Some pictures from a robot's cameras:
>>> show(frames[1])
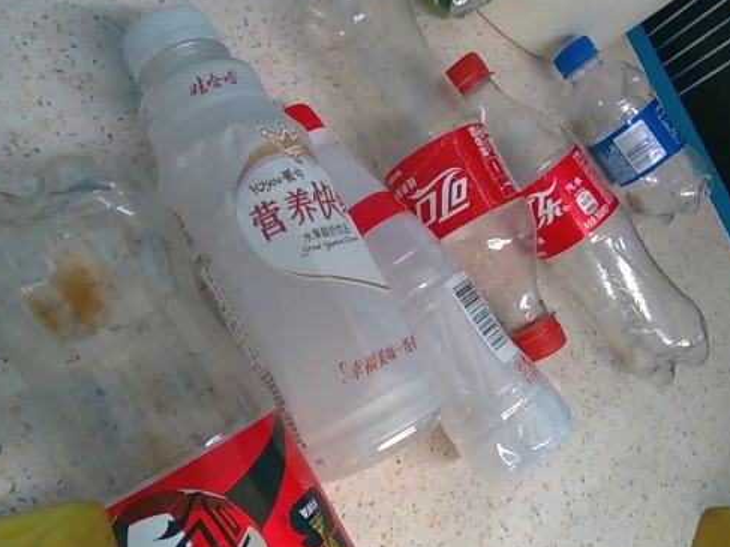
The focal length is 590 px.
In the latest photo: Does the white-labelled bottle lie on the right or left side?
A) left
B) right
A) left
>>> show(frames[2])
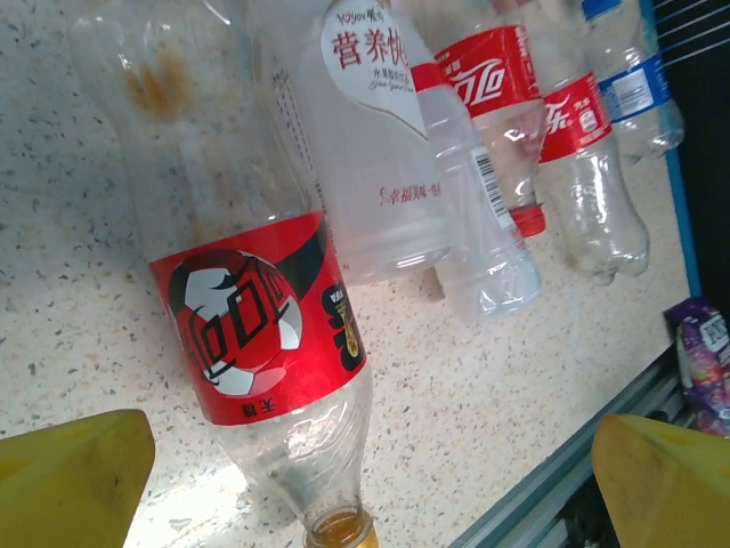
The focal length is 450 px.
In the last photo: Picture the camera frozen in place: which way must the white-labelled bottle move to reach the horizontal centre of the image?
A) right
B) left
B) left
